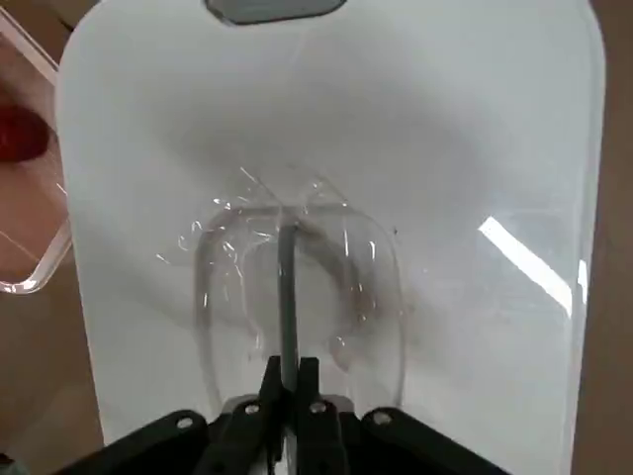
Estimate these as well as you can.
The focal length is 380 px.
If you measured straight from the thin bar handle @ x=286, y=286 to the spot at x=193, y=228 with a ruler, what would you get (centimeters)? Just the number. 5.3
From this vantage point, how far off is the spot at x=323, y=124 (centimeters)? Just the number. 16.5
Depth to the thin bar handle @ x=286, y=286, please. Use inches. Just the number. 6.7
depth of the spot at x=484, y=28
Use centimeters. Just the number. 14.6
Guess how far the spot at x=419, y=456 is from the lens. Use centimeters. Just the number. 8.6
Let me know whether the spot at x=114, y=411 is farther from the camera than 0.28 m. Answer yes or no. no
